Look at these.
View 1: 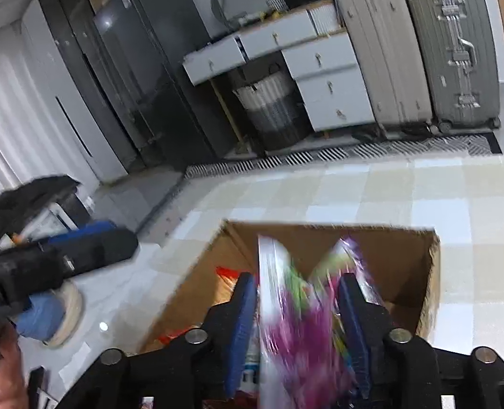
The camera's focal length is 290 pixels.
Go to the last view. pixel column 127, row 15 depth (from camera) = 5 feet
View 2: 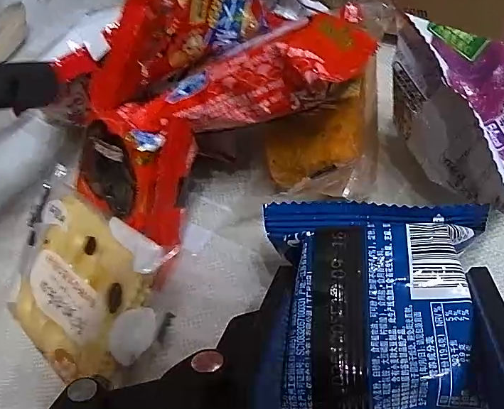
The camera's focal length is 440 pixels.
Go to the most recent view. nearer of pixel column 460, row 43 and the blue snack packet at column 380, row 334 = the blue snack packet at column 380, row 334
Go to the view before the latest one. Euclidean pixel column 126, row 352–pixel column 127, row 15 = 7 feet
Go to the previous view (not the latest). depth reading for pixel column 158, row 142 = 8 feet
